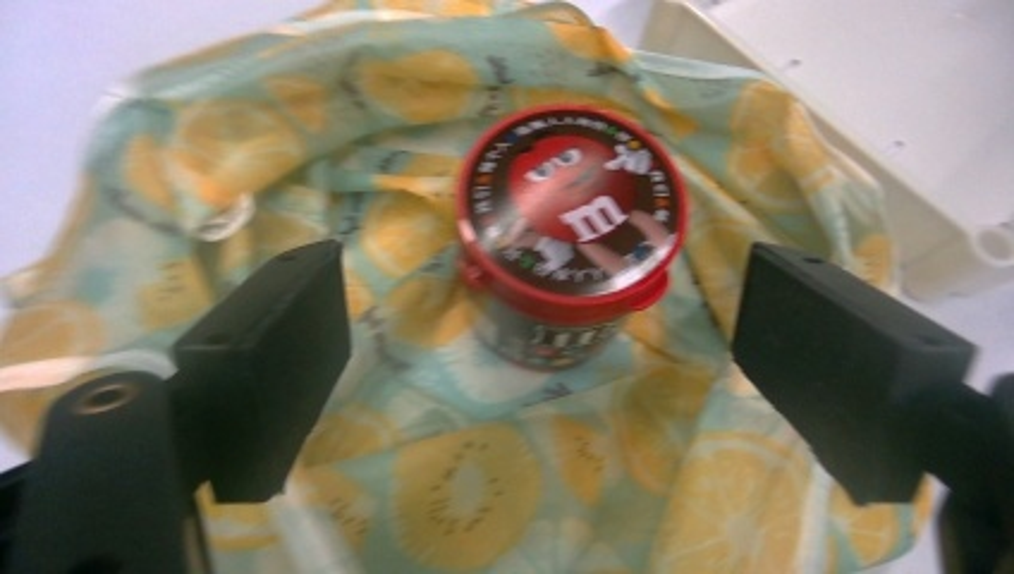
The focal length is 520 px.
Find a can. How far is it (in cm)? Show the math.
Pixel: (572, 197)
Edge pixels: (462, 239), (680, 239)
Size in the image = 680 - 462 = 218 px
Real size ≈ 5.7 cm
Distance = focal length * real size / size in the image = 520 * 5.7 / 218 = 13.6 cm
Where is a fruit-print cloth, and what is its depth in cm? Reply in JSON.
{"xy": [620, 465], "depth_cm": 17.7}
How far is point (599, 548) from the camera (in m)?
0.16
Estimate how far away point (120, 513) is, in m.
0.05
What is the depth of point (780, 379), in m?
0.09
